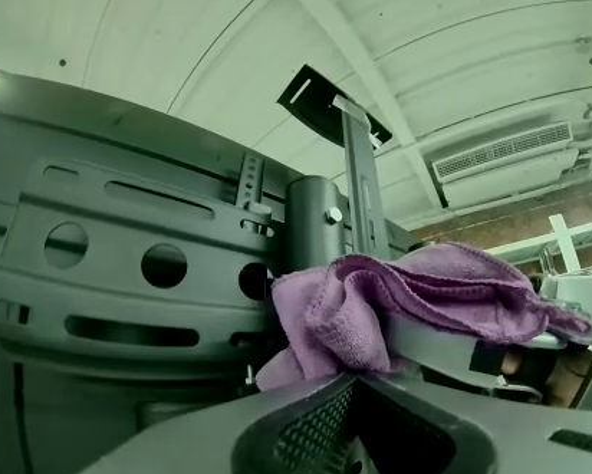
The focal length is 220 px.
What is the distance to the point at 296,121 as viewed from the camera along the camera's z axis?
1.620 meters

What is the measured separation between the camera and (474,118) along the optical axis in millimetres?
1288

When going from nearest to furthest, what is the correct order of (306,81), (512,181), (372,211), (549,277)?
(549,277), (372,211), (306,81), (512,181)

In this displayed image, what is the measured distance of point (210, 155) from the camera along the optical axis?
32.5 cm

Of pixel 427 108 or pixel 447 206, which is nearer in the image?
pixel 427 108

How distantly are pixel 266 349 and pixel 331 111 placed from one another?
1.559 ft

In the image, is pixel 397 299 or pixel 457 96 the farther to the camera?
pixel 457 96

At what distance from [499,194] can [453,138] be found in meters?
0.802

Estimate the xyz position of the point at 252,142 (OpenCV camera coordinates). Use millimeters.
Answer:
(-380, -782, 1821)

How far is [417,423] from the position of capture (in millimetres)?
49

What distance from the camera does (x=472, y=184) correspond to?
1.593 meters

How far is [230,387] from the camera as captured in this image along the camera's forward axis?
14.5cm

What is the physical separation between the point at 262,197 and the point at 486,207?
249.2 cm

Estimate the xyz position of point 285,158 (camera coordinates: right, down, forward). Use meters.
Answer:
(-0.110, -0.703, 1.972)

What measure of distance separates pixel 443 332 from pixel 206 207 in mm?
181

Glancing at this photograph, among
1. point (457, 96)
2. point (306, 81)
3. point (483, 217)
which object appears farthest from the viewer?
point (483, 217)

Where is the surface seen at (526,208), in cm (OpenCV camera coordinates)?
(230.3, -39.8, 146.5)

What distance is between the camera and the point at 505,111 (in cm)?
111.1

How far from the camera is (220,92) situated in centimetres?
142.8

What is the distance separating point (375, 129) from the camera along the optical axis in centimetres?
47.2

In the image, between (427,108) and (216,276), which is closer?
(216,276)

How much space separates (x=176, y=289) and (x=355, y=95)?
66.18 inches

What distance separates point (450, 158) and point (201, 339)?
2.049 meters
